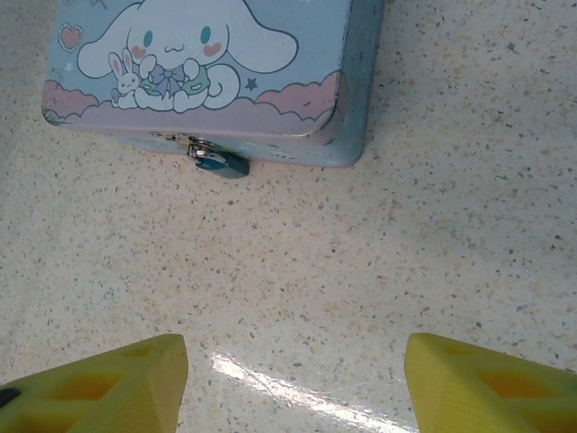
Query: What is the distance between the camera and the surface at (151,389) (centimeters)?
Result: 7.4 centimeters or so.
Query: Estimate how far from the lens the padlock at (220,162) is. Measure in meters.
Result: 0.209 meters or so.
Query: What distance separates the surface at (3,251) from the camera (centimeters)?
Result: Around 32.2 centimeters.
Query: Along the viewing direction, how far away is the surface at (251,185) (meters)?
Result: It's 0.232 meters away.
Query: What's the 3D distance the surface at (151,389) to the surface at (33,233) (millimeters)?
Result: Approximately 306 millimeters.
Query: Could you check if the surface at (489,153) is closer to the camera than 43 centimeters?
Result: Yes.
